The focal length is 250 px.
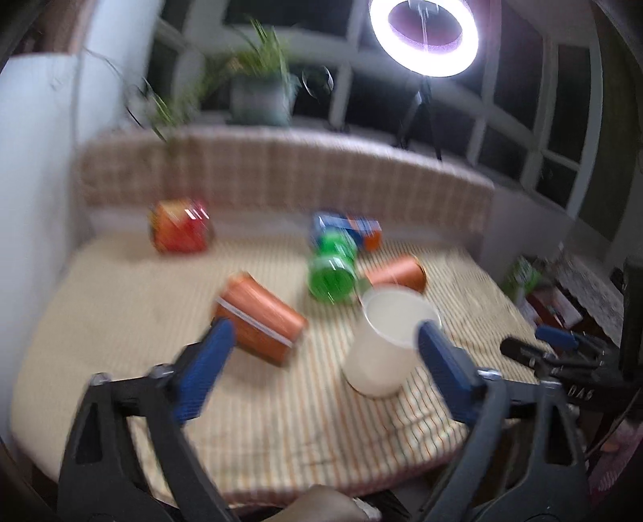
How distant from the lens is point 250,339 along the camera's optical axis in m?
0.229

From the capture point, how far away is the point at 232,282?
23.3 cm

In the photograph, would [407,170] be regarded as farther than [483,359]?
Yes

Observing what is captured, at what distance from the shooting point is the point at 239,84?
1.232 feet

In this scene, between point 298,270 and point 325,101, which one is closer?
point 298,270

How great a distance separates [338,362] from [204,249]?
0.903 ft

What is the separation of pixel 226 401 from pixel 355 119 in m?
1.185

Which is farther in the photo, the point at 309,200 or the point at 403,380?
the point at 309,200

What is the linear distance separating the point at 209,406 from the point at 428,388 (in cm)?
24.4

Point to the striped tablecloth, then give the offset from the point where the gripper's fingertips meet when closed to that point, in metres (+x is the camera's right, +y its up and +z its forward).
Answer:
(281, 422), offset (-0.037, -0.119, 0.058)

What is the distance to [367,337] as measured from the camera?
20.2 centimetres

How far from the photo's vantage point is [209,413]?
17.6cm

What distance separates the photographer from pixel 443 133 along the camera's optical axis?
3.761 ft

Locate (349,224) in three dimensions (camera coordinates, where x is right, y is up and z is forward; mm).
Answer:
(49, 56, 437)

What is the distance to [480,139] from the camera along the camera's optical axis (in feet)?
3.770

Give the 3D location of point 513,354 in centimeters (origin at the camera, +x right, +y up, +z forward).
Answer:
(17.1, -8.9, 15.7)

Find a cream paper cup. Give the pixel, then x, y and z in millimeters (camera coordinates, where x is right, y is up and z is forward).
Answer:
[382, 345], at (50, -75, 191)

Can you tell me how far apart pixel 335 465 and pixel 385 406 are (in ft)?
0.286

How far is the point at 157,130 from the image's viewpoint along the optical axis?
0.287 m
